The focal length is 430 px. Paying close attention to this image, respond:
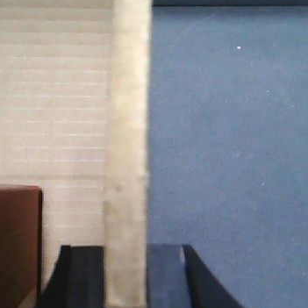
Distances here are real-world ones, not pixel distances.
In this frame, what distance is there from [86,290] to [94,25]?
0.221 m

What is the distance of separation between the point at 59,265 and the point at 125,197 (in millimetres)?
33

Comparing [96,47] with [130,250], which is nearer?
[130,250]

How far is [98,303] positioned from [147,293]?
10 millimetres

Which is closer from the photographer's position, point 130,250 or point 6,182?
point 130,250

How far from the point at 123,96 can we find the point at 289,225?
0.502m

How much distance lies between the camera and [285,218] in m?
0.548

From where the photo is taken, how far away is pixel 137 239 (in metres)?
0.082

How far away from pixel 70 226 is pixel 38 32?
0.406ft

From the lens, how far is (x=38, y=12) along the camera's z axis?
274mm

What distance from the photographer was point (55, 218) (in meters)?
0.263

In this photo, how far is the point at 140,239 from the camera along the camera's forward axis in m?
0.082

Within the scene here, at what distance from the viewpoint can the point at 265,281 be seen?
0.524 metres

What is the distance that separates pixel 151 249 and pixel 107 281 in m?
0.021

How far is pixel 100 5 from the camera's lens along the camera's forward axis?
0.281 m

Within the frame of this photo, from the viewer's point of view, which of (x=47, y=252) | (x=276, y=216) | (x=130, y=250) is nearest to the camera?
(x=130, y=250)

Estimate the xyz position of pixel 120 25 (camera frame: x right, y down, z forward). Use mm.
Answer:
(-7, -25, 85)

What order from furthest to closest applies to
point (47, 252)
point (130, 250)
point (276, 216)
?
point (276, 216)
point (47, 252)
point (130, 250)

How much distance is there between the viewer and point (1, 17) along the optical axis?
0.272 m

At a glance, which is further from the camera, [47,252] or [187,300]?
[47,252]

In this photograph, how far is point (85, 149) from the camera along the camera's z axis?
0.273 metres

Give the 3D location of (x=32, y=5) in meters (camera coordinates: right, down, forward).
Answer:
(-0.078, -0.095, 0.275)

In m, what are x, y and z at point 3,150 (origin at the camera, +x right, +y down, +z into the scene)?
(-0.094, -0.002, 0.266)
